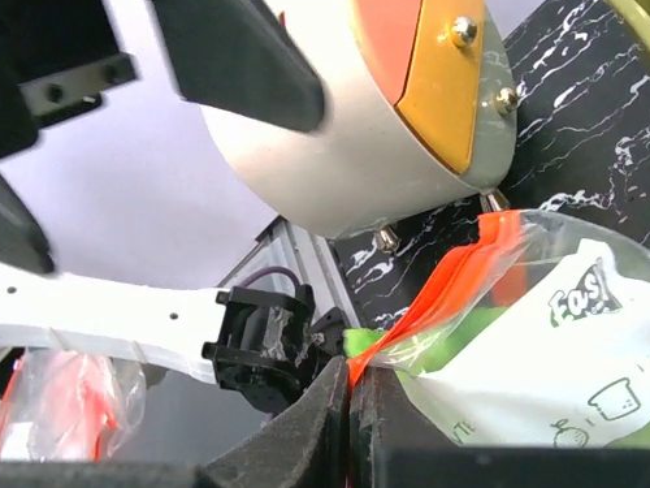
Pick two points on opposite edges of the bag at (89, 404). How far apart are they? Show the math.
Real size ≈ 18.3 cm
Edges: (0, 404), (142, 404)
Size in pixels = 142 − 0 = 142 px
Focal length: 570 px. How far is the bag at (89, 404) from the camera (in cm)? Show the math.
Distance = focal length × real size / size in pixels = 570 × 18.3 / 142 = 73.5 cm
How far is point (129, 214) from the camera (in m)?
0.698
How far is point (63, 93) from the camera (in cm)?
17.6
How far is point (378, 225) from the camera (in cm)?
53.6
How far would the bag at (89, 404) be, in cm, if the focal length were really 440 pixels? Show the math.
Distance = focal length × real size / size in pixels = 440 × 18.3 / 142 = 56.7 cm
